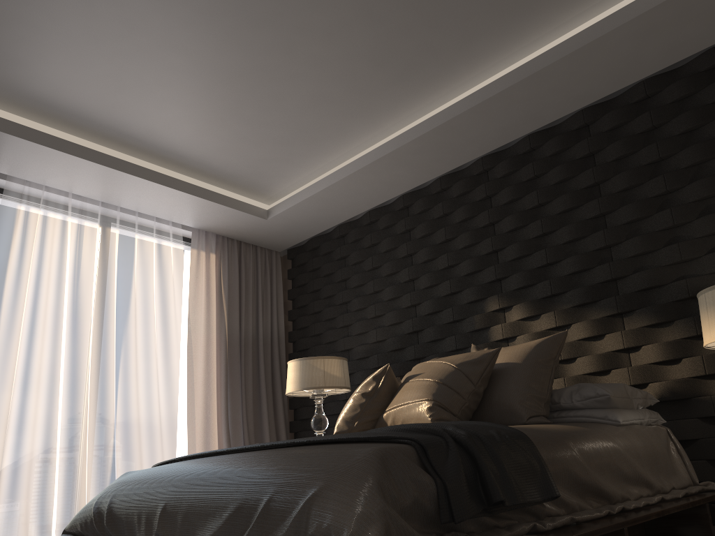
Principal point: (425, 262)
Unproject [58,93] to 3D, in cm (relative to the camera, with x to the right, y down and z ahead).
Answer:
(-212, -97, 355)

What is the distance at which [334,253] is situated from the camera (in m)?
5.38

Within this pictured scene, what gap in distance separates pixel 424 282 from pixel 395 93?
4.60 feet

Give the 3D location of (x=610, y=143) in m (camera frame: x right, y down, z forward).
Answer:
(1.11, -0.71, 3.66)

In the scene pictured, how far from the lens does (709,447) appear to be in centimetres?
299

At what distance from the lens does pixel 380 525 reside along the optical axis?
1499 millimetres

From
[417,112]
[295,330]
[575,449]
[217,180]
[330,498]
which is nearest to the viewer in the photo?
[330,498]

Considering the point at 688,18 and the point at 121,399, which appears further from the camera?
the point at 121,399

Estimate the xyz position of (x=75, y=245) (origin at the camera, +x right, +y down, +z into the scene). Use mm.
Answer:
(-2496, -119, 4390)

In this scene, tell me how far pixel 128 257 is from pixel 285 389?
1766mm

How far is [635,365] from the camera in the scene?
334 cm

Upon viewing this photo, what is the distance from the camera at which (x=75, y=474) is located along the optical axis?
3971 millimetres

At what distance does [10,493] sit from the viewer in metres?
3.70

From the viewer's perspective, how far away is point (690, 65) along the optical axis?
3.40 meters

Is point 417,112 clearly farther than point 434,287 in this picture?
No

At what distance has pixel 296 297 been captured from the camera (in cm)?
567

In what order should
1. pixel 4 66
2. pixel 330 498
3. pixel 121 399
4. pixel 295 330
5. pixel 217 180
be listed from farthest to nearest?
1. pixel 295 330
2. pixel 217 180
3. pixel 121 399
4. pixel 4 66
5. pixel 330 498

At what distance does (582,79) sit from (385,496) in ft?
8.91

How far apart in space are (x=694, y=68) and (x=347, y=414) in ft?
8.68

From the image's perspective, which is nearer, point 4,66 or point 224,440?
point 4,66

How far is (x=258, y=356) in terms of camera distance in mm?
5400

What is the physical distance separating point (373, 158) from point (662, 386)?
7.77 ft

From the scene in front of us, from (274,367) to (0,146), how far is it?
2.72m
